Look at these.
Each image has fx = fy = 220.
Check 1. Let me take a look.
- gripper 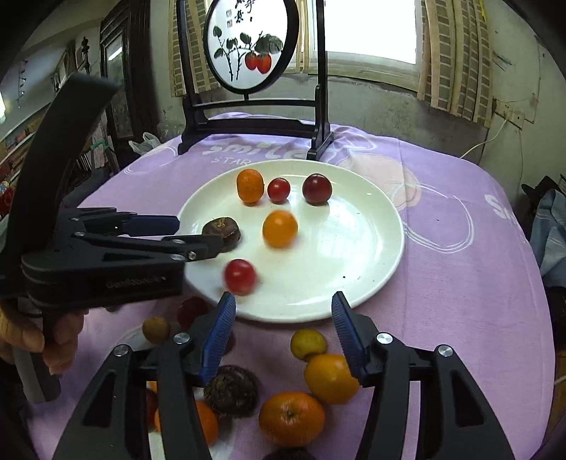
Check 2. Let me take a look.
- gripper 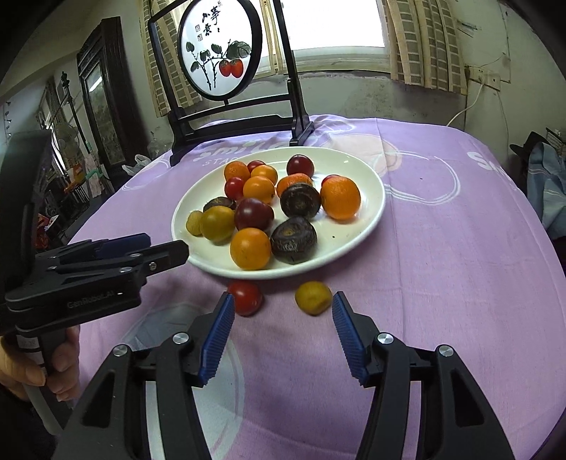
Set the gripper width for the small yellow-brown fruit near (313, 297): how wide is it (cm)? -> 2.7 centimeters or so.
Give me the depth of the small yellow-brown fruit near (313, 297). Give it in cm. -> Its depth is about 15.6 centimeters.
